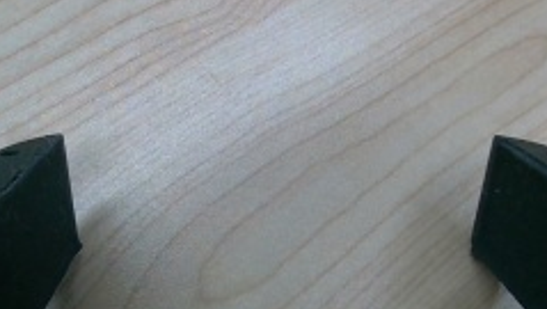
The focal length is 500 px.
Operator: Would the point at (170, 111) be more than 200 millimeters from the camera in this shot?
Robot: no
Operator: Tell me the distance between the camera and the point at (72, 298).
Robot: ~99 millimeters
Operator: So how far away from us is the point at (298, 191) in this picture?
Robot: ~110 millimeters
